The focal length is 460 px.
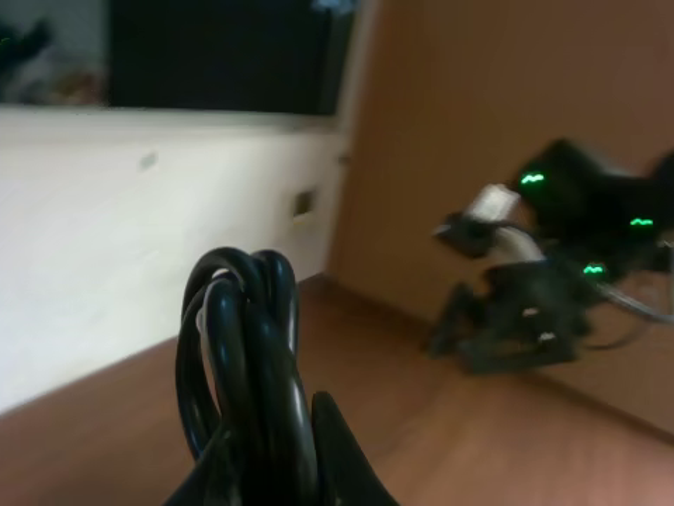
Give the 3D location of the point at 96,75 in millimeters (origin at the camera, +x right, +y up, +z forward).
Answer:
(-318, 235, 571)

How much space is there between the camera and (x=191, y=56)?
0.692 meters

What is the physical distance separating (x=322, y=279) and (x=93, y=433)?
2.295 ft

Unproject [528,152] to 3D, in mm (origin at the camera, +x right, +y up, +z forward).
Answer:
(368, 194, 918)

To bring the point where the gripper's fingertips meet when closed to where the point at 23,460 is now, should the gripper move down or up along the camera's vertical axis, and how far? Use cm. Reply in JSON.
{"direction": "down", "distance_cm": 21.8}

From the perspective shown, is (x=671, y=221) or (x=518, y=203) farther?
(x=518, y=203)

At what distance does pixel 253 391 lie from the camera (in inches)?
2.83

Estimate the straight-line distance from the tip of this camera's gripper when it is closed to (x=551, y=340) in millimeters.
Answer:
303

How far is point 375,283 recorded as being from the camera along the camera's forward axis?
1159 millimetres

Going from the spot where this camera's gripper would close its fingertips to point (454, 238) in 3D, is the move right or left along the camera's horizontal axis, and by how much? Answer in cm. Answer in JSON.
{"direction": "right", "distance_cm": 10.9}

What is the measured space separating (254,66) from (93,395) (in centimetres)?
61.2

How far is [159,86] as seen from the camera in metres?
0.659

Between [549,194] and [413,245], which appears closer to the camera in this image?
[549,194]

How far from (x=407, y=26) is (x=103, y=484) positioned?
0.994m

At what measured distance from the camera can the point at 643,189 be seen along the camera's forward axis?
1.231 feet

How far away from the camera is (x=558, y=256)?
386 millimetres

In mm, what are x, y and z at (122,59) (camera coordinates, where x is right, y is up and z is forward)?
(-293, 265, 597)

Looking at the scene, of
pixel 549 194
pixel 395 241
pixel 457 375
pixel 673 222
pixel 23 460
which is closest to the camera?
pixel 673 222

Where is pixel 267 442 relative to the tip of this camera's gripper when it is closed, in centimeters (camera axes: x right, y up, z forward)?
(-0.1, 0.5, -2.6)

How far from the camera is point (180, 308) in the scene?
2.622 feet

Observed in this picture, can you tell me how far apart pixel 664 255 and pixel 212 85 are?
2.150ft

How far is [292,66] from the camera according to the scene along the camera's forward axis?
90.4 centimetres

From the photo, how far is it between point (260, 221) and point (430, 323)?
1.541 feet

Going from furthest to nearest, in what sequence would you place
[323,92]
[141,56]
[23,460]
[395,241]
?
[395,241] → [323,92] → [141,56] → [23,460]

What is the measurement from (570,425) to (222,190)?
74.2 cm

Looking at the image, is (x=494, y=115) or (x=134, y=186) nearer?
(x=134, y=186)

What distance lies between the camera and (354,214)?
1.154 m
